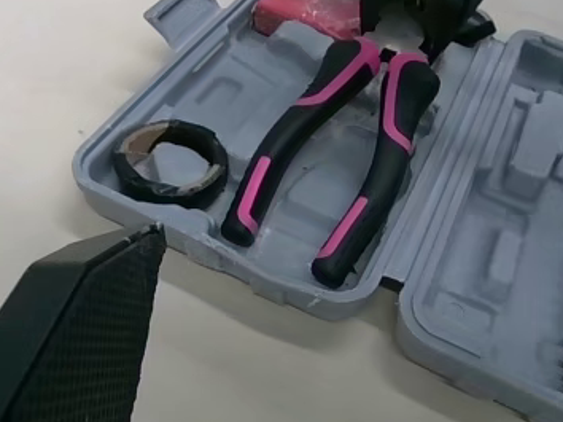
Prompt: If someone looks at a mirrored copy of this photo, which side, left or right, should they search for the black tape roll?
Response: Right

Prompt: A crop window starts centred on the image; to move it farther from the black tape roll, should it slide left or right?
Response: Right

